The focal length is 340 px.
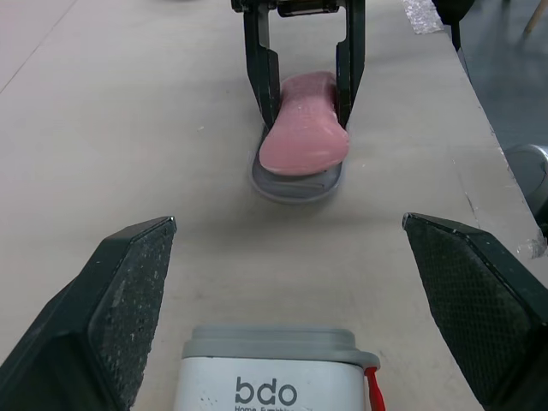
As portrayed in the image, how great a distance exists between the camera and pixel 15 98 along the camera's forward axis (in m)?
0.275

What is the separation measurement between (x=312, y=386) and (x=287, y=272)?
72 millimetres

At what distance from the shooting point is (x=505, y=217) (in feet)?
0.592

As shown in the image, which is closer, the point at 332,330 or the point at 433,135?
the point at 332,330

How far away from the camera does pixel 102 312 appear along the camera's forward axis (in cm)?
5.9

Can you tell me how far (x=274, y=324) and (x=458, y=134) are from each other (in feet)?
0.542

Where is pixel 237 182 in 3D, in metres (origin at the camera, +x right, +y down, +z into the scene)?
(-0.023, -0.013, 0.205)

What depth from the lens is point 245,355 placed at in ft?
0.370

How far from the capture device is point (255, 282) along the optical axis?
174 mm

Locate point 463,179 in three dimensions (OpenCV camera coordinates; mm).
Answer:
(110, -15, 195)

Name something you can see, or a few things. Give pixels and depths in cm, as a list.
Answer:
- shallow grey case tray (295, 184): 19.3 cm

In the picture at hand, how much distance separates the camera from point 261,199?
0.197 metres

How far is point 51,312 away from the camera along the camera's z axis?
0.058m

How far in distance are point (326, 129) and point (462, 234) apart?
0.355ft

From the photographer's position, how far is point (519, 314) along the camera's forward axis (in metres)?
0.059

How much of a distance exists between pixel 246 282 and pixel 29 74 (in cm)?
28.3

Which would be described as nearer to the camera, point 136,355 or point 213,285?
point 136,355

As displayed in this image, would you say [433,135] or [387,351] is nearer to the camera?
[387,351]
